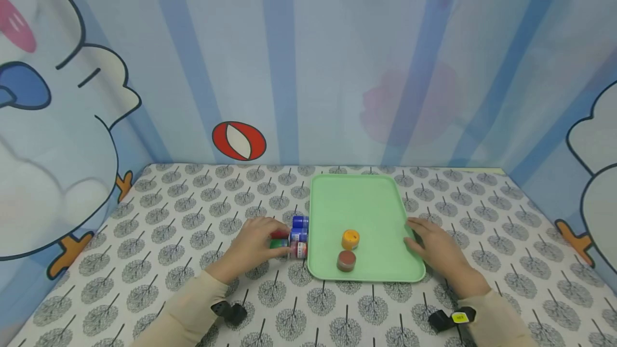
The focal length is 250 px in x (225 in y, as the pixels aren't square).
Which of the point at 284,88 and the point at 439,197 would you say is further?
the point at 439,197

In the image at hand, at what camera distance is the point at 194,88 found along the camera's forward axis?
1.823ft

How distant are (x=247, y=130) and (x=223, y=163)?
5.63 inches

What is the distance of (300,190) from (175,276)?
1.072 ft

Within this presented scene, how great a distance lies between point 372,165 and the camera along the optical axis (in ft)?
2.332

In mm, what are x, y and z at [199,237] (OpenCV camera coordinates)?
(-230, 148, 524)

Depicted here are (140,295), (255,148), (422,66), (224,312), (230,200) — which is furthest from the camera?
(255,148)

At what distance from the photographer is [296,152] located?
2.240ft

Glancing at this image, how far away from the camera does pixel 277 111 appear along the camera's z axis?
58.7cm

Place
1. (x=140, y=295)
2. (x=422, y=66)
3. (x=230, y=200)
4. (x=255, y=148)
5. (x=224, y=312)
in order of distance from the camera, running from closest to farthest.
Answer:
(x=224, y=312), (x=140, y=295), (x=422, y=66), (x=230, y=200), (x=255, y=148)

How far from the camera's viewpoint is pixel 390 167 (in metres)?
0.705

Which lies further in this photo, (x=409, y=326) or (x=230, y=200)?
(x=230, y=200)

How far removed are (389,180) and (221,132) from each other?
1.507 feet

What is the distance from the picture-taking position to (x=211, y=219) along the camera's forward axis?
561mm

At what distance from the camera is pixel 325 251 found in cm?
49.6

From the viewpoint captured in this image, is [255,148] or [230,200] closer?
[230,200]

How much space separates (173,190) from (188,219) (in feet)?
0.381

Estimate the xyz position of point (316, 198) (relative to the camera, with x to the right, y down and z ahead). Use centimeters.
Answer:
(1.7, 6.6, 59.8)

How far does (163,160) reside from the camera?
0.708m

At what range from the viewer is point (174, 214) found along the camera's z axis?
0.569 meters

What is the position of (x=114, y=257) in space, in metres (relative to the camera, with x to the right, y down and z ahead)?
(-0.379, 0.181, 0.485)

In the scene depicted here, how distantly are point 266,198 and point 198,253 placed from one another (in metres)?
0.197

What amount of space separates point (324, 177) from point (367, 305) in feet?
1.103
